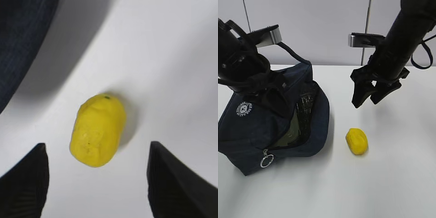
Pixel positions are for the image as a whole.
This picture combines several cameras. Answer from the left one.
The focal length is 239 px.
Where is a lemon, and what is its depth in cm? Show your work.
Location: (97, 129)
Edge pixels: (87, 165), (108, 94)
Span in pixels = sqrt((108 - 87)^2 + (165 - 94)^2) = 74 px
True span ≈ 5.9 cm
Distance from the camera = focal length * true span / span in pixels = 239 * 5.9 / 74 = 19.1 cm
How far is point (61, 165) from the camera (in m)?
0.258
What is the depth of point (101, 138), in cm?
18.0
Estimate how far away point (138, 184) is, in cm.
23.7
